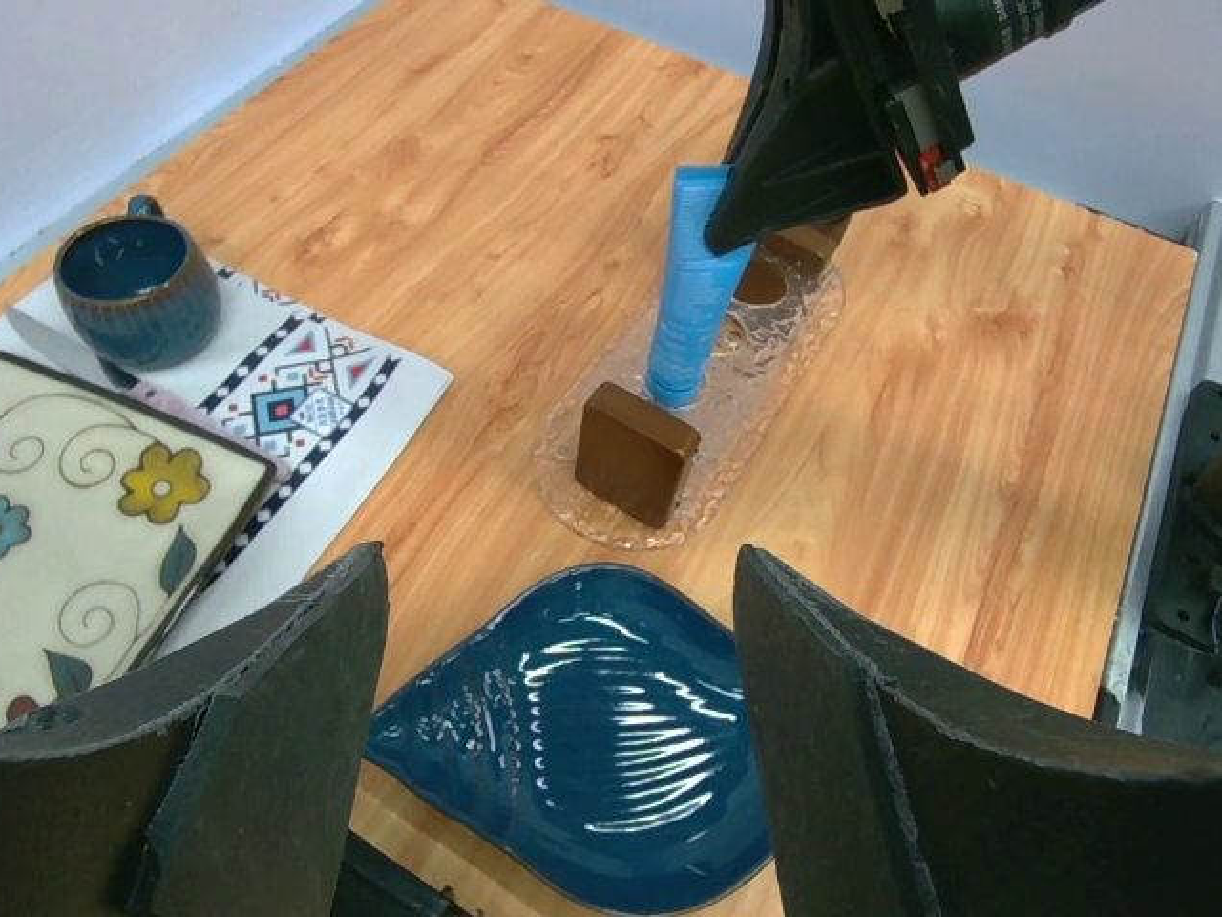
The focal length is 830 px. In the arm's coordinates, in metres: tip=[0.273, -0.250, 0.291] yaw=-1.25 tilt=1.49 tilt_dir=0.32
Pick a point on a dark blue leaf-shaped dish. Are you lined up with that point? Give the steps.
Dark blue leaf-shaped dish: at (566, 734)
Where the gripper would land, going straight down: (555, 832)
Gap right in the image: about 0.005 m
Gap up in the image: about 0.044 m
Image right, in the arm's axes = (cos(yaw), sin(yaw)) = (cos(-1.25), sin(-1.25)) = (0.315, -0.949)
Image up, in the arm's axes = (-sin(yaw), cos(yaw)) = (0.949, 0.315)
Move = gap right * image right + gap up * image up = 0.005 * (0.315, -0.949) + 0.044 * (0.949, 0.315) = (0.043, 0.009) m
Target = tip + move = (0.273, -0.250) + (0.043, 0.009) = (0.316, -0.241) m
Distance to move = sqrt(0.043^2 + 0.009^2) = 0.044 m
Lined up (within 0.02 m)? 0.044 >= 0.02, so no
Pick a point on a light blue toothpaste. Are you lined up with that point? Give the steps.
Light blue toothpaste: at (701, 272)
Where the gripper would land, going straight down: (555, 832)
Gap right in the image: about 0.061 m
Gap up in the image: about 0.204 m
Image right, in the arm's axes = (cos(yaw), sin(yaw)) = (cos(-1.25), sin(-1.25)) = (0.315, -0.949)
Image up, in the arm's axes = (-sin(yaw), cos(yaw)) = (0.949, 0.315)
Move = gap right * image right + gap up * image up = 0.061 * (0.315, -0.949) + 0.204 * (0.949, 0.315) = (0.213, 0.006) m
Target = tip + move = (0.273, -0.250) + (0.213, 0.006) = (0.486, -0.244) m
Distance to move = sqrt(0.213^2 + 0.006^2) = 0.213 m
Lined up (within 0.02 m)? 0.213 >= 0.02, so no
